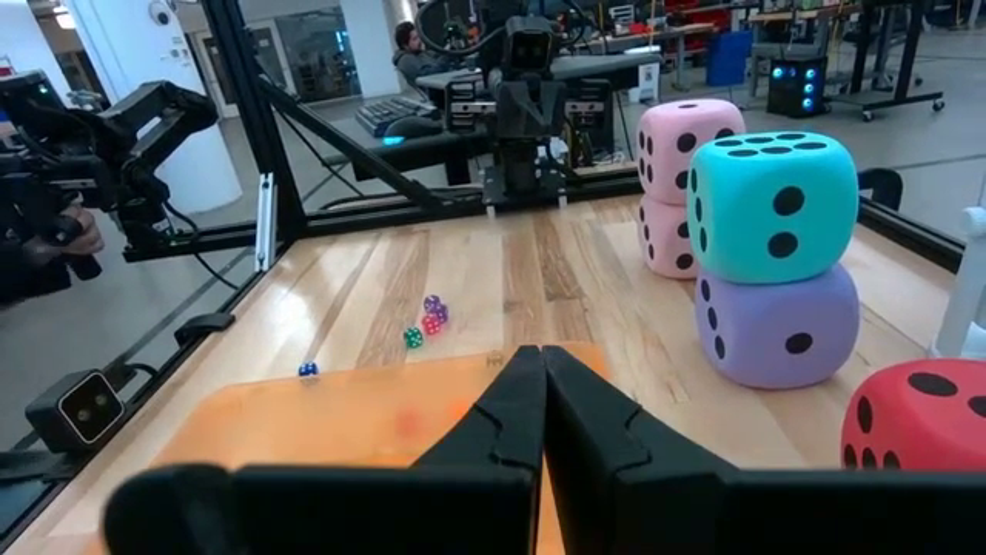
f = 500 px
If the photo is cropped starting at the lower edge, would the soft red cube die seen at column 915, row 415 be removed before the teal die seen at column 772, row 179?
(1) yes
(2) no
1
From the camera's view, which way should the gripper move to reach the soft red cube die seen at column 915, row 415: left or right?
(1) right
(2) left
1
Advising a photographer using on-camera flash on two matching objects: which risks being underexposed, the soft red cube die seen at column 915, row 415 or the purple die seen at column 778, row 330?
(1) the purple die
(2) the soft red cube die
1
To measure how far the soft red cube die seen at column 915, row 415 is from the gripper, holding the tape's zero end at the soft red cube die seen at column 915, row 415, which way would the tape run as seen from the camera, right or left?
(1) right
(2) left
2
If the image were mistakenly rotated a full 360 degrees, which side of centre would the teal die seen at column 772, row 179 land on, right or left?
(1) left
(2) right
2
